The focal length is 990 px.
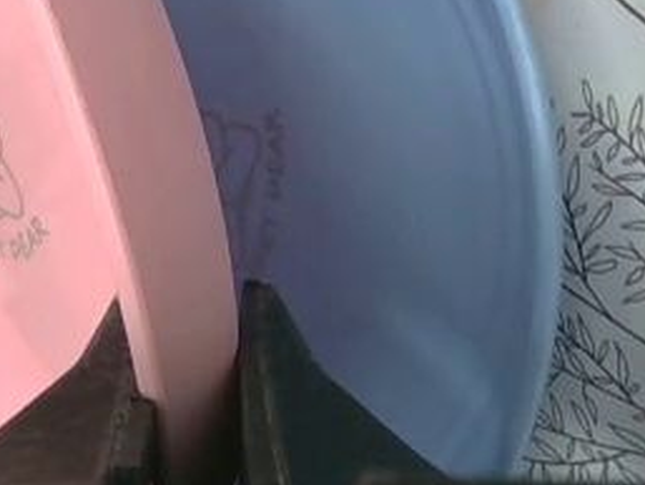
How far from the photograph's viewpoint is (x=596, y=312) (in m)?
0.175

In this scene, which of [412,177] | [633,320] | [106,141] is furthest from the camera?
[412,177]

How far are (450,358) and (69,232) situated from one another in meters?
0.077

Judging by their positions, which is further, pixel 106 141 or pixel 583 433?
pixel 583 433

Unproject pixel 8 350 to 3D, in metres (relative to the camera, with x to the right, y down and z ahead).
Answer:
(-0.067, 0.023, 0.206)

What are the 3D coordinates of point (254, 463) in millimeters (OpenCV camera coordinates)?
(-6, 19, 87)

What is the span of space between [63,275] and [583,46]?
0.101 metres

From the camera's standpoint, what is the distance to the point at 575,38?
6.69 inches

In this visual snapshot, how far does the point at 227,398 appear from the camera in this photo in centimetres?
11.2

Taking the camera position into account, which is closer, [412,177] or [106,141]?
[106,141]

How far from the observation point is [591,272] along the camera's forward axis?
0.175 metres

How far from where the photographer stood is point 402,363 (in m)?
0.203

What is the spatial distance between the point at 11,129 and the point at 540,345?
4.11 inches

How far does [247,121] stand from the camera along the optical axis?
0.219 meters

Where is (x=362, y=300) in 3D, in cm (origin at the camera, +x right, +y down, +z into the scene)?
(0.8, 1.2, 20.7)

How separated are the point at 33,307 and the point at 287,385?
10.8cm

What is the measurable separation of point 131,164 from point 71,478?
0.032 metres

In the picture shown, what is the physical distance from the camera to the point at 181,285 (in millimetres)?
102

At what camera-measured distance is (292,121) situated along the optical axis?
0.693ft

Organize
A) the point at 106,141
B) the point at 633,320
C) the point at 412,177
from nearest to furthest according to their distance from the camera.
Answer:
the point at 106,141 < the point at 633,320 < the point at 412,177

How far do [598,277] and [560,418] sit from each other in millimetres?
27

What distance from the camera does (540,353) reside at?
0.548ft
